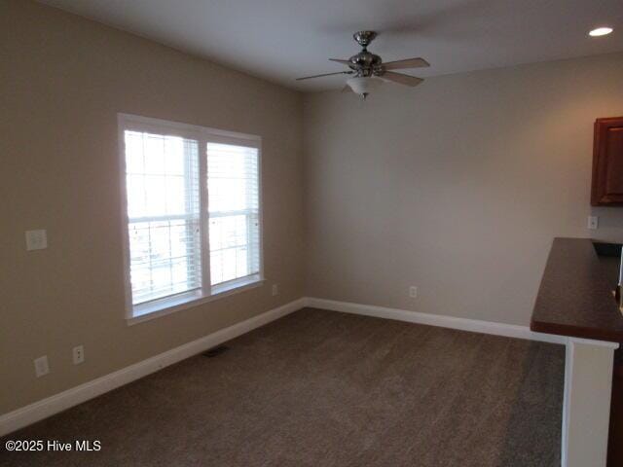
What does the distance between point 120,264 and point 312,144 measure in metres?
2.72

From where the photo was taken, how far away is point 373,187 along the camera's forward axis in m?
4.78

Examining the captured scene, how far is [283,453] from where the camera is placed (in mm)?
2385

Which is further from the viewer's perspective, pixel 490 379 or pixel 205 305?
pixel 205 305

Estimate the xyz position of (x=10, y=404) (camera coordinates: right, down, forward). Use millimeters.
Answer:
(-1789, 1015, 2580)

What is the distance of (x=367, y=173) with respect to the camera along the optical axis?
4793 mm

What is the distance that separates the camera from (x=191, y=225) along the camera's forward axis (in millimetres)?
3719

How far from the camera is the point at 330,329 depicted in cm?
447

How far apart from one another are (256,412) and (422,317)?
238 centimetres

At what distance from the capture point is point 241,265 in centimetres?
439

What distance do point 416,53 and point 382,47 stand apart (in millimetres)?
331

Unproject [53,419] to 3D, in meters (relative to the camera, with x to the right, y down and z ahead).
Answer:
(-1.62, 1.17, 2.72)

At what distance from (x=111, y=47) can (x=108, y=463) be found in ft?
8.67

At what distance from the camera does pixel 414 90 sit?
4.43 meters

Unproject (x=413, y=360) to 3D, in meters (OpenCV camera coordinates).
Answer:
(0.86, 1.07, 3.66)

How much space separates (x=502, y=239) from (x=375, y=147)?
1.61 m

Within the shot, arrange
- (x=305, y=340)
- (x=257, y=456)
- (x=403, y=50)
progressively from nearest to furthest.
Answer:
(x=257, y=456)
(x=403, y=50)
(x=305, y=340)

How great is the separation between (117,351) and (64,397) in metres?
0.44

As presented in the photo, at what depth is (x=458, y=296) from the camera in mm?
4422

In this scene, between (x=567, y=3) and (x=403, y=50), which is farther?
(x=403, y=50)

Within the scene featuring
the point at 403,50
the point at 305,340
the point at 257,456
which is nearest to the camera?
the point at 257,456

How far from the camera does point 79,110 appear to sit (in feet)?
9.35

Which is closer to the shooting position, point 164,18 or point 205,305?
point 164,18
